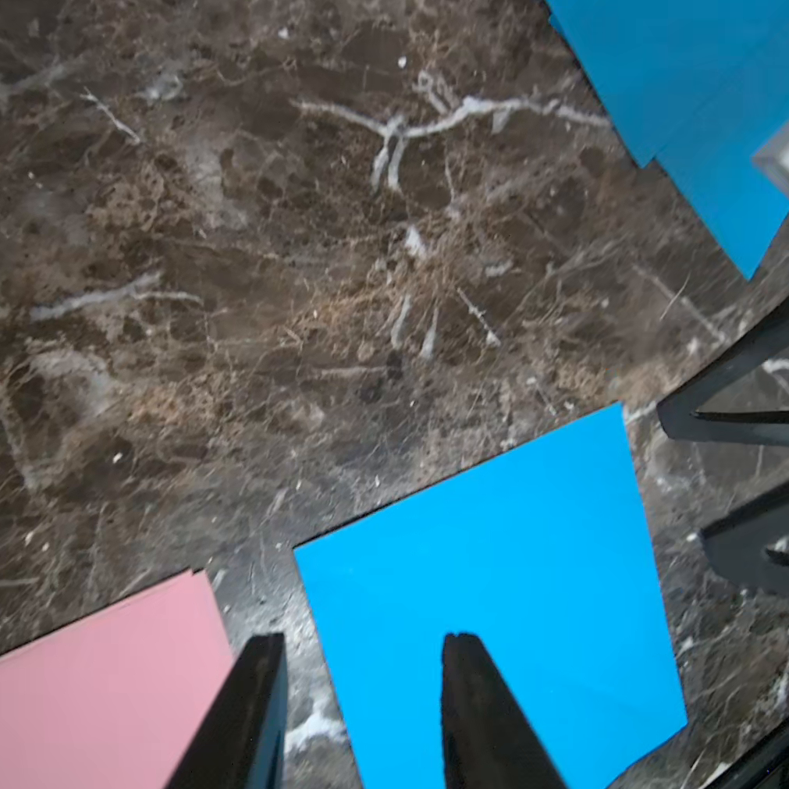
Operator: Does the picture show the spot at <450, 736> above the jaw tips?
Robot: no
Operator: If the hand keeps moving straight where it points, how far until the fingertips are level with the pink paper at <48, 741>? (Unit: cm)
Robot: 5.5
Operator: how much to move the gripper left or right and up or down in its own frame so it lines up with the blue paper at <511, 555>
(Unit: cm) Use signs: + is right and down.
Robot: (7.6, 11.4)
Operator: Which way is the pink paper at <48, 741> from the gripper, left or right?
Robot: left
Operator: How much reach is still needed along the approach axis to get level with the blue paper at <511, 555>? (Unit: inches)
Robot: 5.3
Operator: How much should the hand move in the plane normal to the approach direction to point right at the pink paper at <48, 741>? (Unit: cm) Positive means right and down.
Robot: (-12.0, 12.3)
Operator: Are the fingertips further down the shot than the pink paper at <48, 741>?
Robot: no
